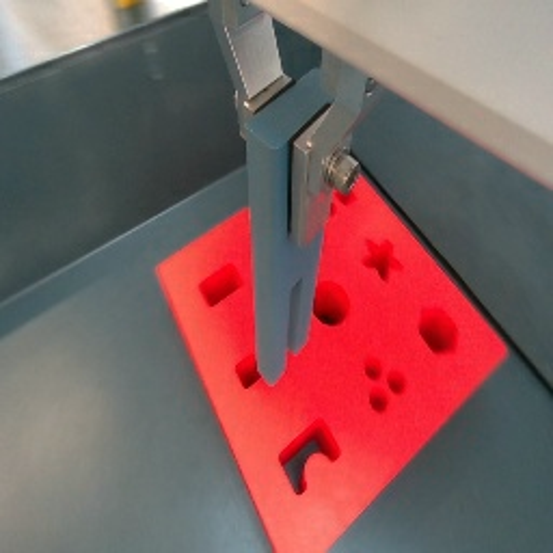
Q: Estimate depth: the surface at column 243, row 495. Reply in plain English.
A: Maybe 28.1 centimetres.
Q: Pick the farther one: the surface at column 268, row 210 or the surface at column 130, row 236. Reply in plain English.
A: The surface at column 130, row 236 is further away.
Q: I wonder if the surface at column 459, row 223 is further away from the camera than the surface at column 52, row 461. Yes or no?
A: yes
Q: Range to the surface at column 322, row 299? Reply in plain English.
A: I'd say 32.8 centimetres.
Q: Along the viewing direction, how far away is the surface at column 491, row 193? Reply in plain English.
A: Looks like 34.7 centimetres.
